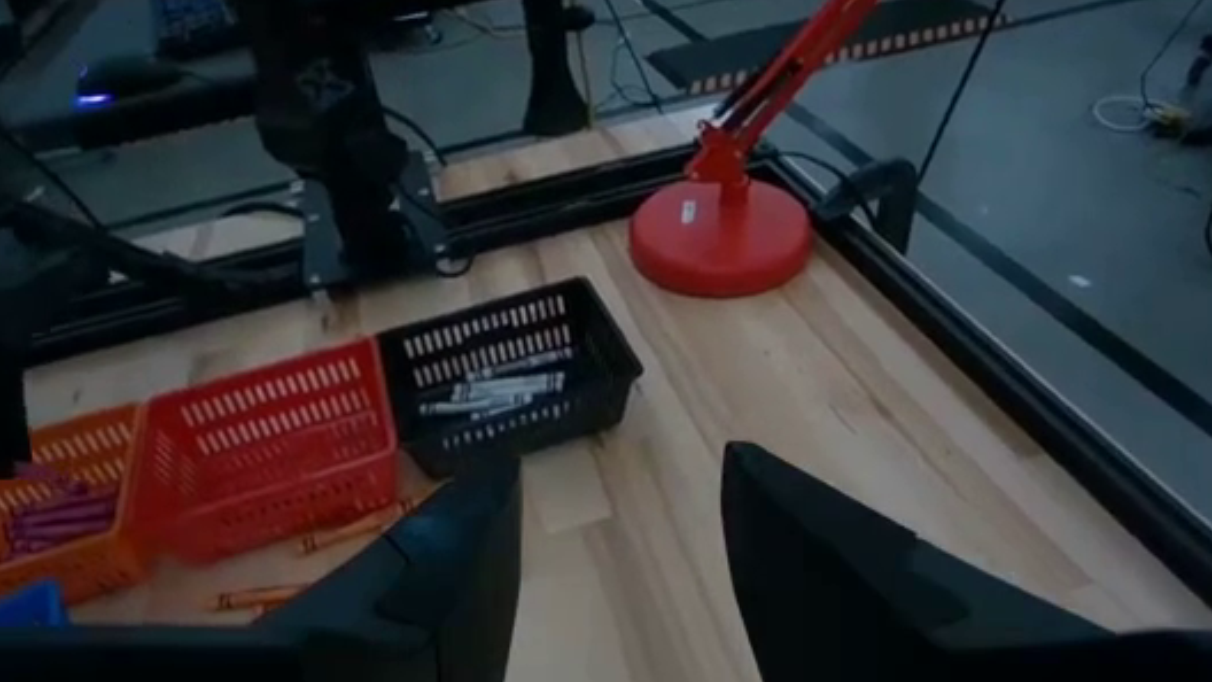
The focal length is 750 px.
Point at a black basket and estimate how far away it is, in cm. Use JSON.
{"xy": [554, 318], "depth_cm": 53.3}
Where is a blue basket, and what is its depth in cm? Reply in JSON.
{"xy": [33, 607], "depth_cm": 37.4}
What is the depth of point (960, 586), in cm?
6.4
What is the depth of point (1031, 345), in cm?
165.6
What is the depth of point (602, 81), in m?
2.988
